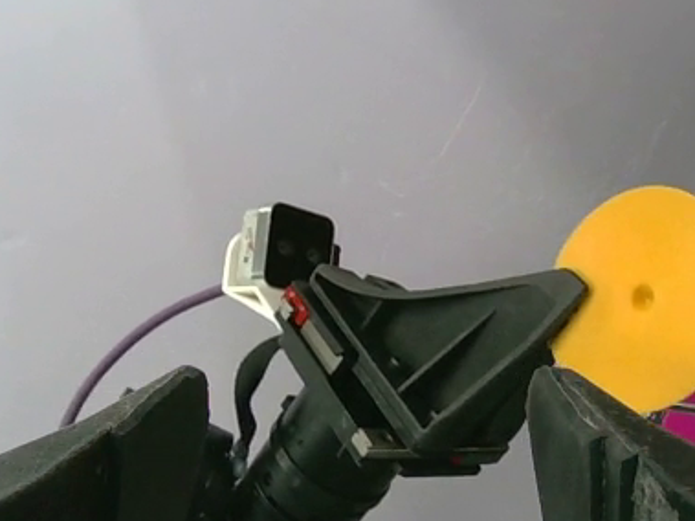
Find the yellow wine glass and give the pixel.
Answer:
(650,292)

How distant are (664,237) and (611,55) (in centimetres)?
61.2

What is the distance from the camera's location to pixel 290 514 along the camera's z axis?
305 millimetres

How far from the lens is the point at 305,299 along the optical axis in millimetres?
309

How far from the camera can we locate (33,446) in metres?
0.10

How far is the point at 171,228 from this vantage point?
71.4cm

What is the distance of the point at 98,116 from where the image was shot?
0.70 m

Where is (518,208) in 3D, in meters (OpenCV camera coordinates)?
(0.183, -0.056, 0.765)

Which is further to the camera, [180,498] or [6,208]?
[6,208]

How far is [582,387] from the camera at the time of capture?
122 mm

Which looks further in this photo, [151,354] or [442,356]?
[151,354]

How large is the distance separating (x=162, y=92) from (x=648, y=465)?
26.66 inches

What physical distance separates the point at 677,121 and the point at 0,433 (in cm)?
77.4

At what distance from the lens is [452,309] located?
0.28 meters

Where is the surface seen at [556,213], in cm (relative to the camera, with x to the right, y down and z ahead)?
(22.8, -5.1, 77.3)

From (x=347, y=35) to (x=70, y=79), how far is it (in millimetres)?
262

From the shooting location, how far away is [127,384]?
2.361 ft

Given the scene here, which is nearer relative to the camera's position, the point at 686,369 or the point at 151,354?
the point at 686,369
